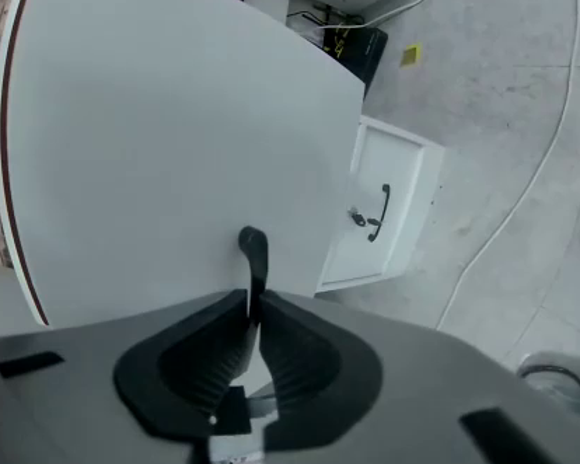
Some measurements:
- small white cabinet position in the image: column 390, row 213
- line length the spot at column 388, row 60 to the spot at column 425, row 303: 66 centimeters
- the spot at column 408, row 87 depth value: 45 centimeters
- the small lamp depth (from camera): Not in view
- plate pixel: Not in the image
